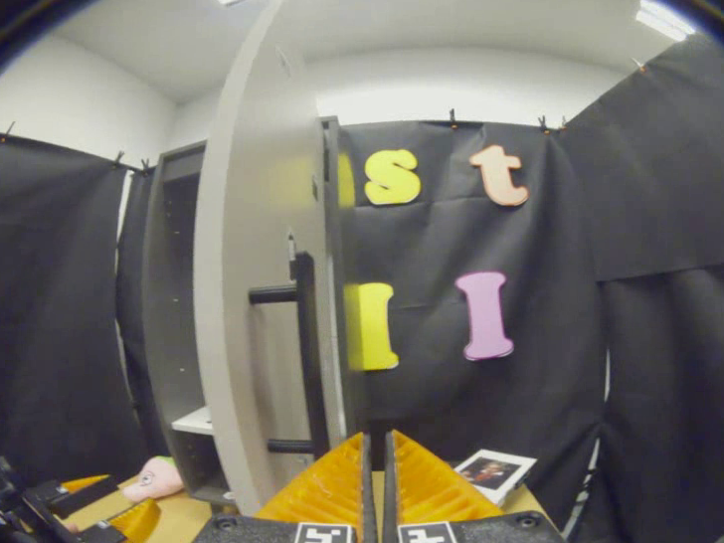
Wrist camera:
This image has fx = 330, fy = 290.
The z-distance from the camera to point (460, 283) is 775mm.
Comparing how far point (617, 261) and point (220, 124) are from the camera, the nearer is point (220, 124).
The distance between the lens and point (362, 174) is 839mm.
